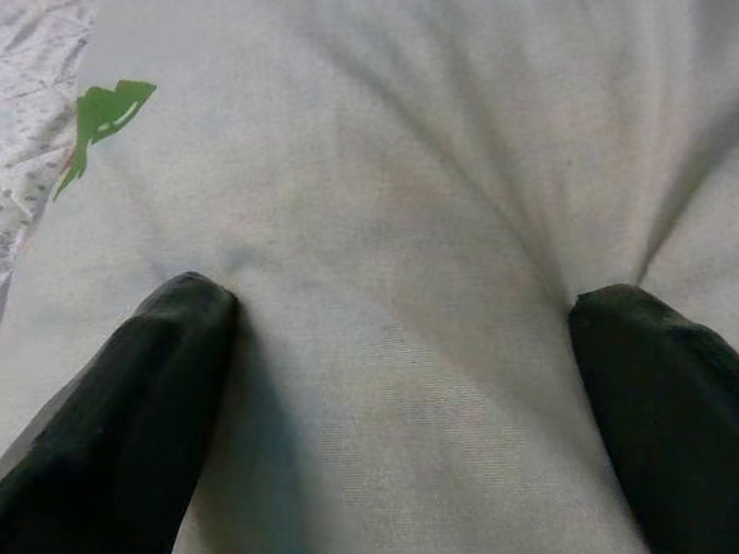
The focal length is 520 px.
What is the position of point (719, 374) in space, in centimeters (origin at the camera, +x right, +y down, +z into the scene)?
(4.3, 1.2, 6.5)

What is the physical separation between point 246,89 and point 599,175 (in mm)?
75

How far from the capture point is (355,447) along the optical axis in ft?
0.27

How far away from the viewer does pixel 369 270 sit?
0.09m

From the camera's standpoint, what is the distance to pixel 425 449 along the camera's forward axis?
8.0 centimetres

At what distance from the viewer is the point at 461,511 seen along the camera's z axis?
0.08 metres

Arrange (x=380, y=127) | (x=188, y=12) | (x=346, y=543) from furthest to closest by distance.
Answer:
1. (x=188, y=12)
2. (x=380, y=127)
3. (x=346, y=543)

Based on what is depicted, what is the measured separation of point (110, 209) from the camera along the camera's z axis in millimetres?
113

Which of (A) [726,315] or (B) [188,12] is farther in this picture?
(B) [188,12]

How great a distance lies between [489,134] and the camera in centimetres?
10.7

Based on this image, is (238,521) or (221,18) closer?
(238,521)

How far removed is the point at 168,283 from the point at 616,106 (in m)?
0.10

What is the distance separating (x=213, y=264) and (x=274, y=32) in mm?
54

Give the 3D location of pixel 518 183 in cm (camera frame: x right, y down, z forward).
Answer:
(3.0, -1.9, 10.5)

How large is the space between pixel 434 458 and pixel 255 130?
7.1cm

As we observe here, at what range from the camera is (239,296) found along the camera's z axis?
9.6cm

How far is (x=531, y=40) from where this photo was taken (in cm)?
11.2

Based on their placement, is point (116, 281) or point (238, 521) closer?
point (238, 521)

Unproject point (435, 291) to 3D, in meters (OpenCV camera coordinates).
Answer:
(0.012, 0.003, 0.093)

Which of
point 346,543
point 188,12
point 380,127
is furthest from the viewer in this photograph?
point 188,12

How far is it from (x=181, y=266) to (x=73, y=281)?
0.03 meters

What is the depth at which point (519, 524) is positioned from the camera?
0.07 m

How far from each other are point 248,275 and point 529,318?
0.05 metres
